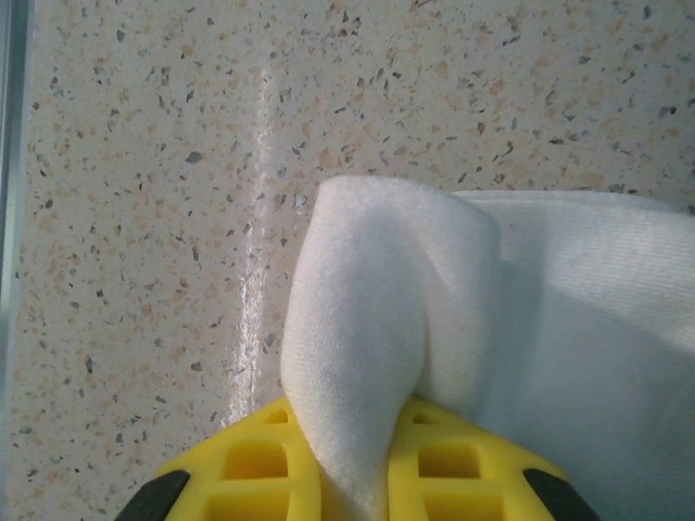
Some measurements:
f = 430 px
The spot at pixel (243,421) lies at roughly 3.0 inches from the camera.
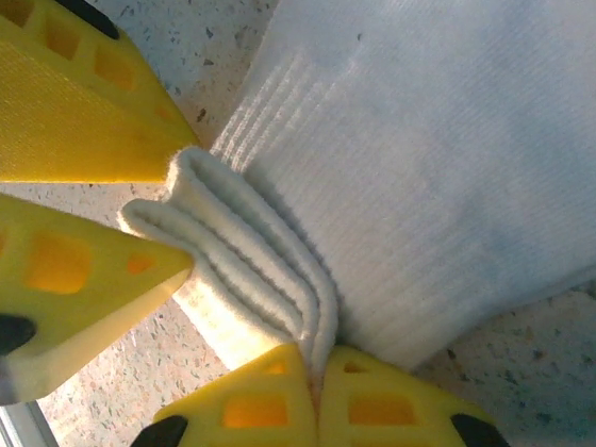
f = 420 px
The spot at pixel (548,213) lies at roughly 2.7 inches from the camera.
